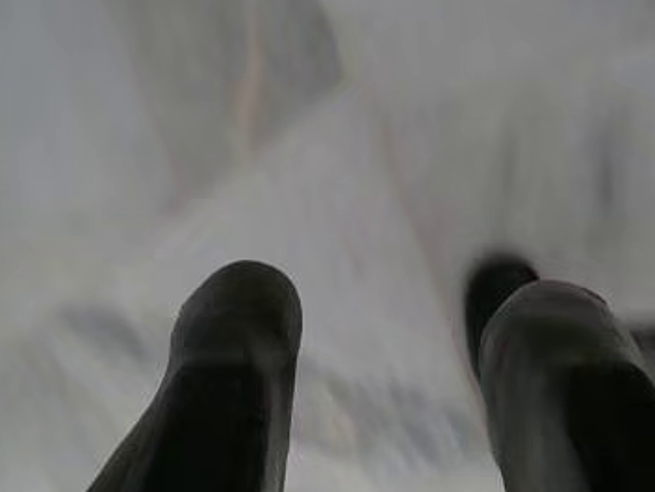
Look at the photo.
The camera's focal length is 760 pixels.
the spot at pixel [422, 411] z-depth (cm): 65.3
the spot at pixel [494, 78] to the spot at pixel [422, 411] dist (cm): 28.9
camera-to-spot at pixel [505, 43] distance (cm): 62.7
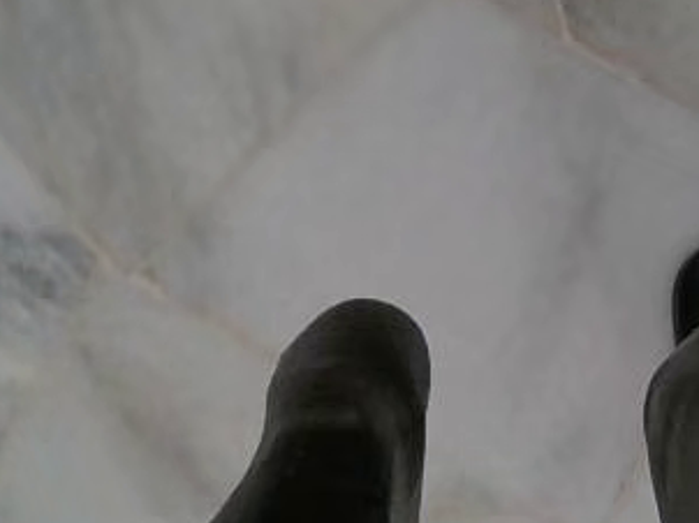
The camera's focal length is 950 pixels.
the spot at pixel [443, 177] z-depth (cm): 64.9
the spot at pixel [151, 276] to the spot at pixel [443, 177] dist (cm): 22.8
camera-to-spot at pixel [304, 190] distance (cm): 67.7
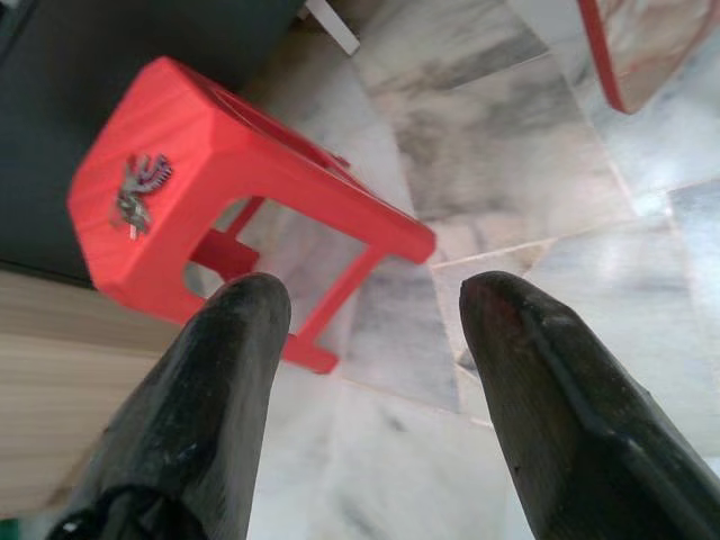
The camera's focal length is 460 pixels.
the spot at pixel [102, 264] z-depth (cm): 54.1
the spot at pixel [404, 397] to the spot at pixel [363, 509] dist (cm): 19.6
camera-to-spot at pixel [404, 397] distance (cm): 76.3
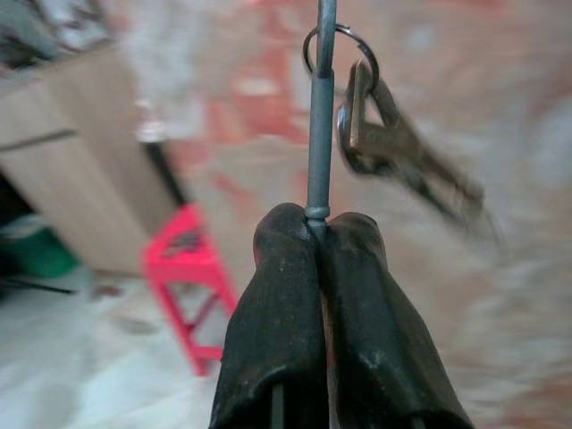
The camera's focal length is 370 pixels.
the spot at pixel [340, 239] z-depth (cm): 8.3
the spot at pixel [226, 153] to the spot at pixel [336, 225] dist (cm): 19.6
camera-to-spot at pixel [510, 116] distance (cm): 18.4
